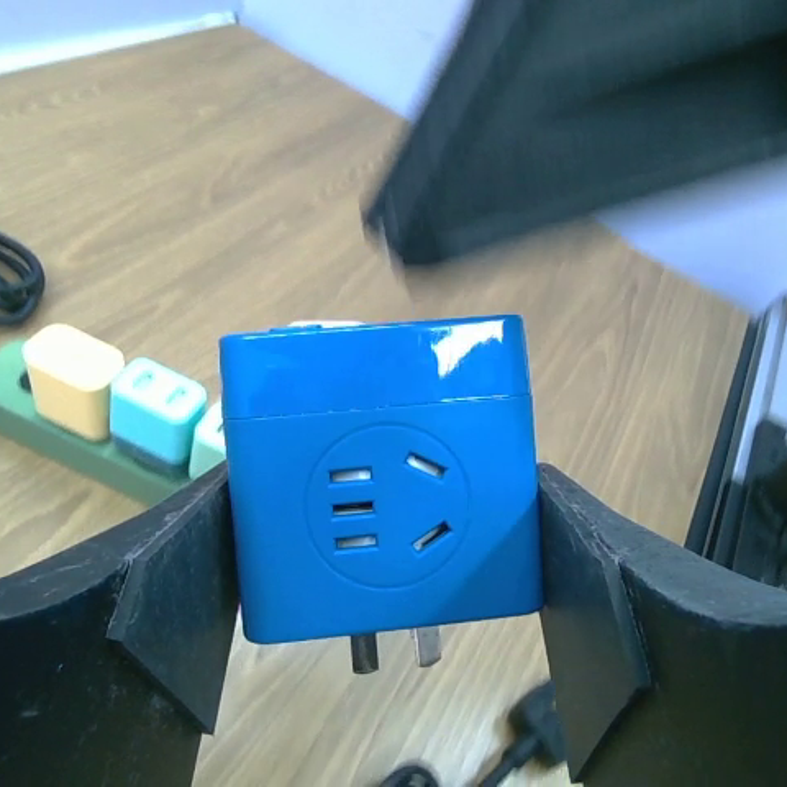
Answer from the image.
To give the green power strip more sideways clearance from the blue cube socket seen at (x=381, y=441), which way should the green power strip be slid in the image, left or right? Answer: Left
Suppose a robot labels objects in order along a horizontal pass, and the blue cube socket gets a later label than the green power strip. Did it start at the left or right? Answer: Left
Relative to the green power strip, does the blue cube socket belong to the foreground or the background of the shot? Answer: The foreground
